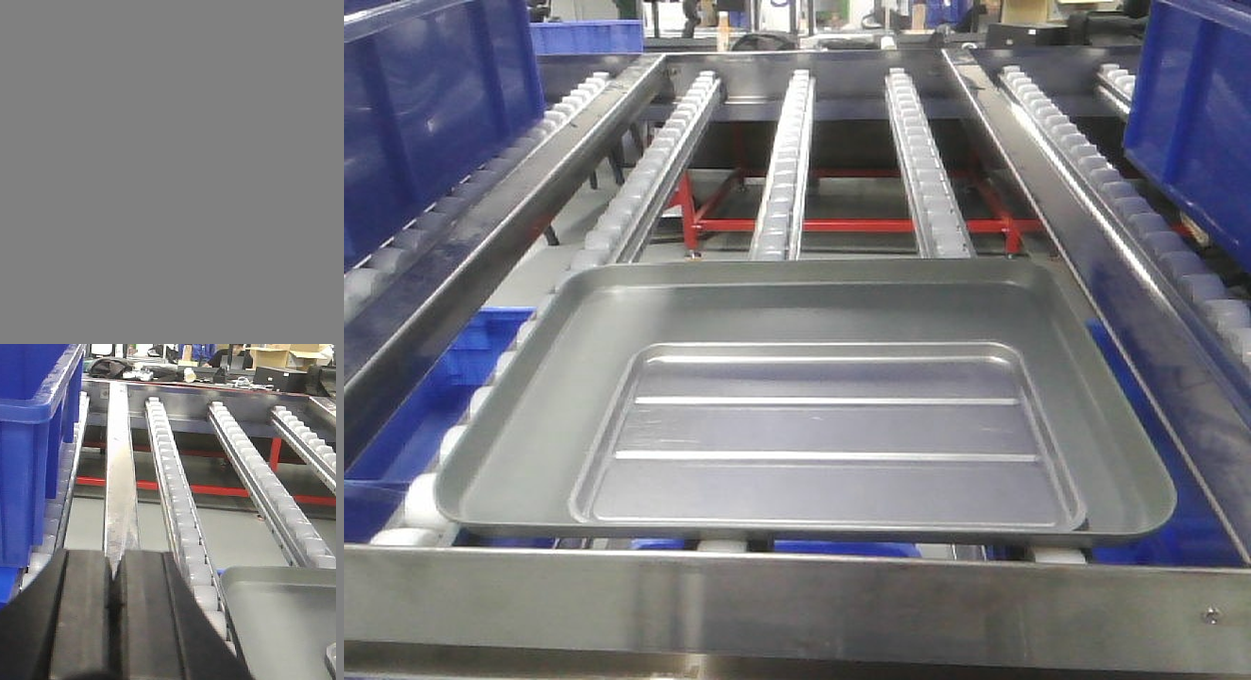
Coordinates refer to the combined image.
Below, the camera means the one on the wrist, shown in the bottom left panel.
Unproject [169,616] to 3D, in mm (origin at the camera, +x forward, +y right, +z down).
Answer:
(92, 0, 20)

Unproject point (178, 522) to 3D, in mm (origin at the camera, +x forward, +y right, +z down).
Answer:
(599, 13, 14)

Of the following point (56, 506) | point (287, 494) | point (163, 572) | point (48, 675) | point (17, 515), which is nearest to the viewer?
point (48, 675)

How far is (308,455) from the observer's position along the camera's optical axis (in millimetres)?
912

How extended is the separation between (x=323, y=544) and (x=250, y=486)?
0.615 ft

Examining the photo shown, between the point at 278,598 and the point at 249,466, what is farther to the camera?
the point at 249,466

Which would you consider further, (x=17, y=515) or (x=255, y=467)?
(x=255, y=467)

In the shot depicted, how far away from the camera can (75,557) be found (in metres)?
0.11

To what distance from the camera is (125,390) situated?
1093 mm

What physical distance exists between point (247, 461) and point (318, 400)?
0.43m

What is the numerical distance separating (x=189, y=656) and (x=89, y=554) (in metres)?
0.04

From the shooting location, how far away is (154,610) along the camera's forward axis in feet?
0.30

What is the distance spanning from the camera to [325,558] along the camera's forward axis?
57.2 cm

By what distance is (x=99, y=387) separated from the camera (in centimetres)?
108.9

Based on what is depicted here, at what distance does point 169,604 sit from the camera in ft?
0.31

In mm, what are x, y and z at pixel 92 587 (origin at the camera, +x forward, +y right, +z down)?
(99, -16, 16)

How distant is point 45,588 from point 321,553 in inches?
20.72

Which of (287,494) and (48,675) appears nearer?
(48,675)

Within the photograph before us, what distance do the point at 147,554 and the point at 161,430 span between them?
84.0cm

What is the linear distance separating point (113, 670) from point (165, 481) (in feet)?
2.13

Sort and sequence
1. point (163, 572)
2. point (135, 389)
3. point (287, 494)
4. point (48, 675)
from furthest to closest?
1. point (135, 389)
2. point (287, 494)
3. point (163, 572)
4. point (48, 675)

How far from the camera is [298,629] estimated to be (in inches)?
17.78

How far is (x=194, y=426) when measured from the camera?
1.16m
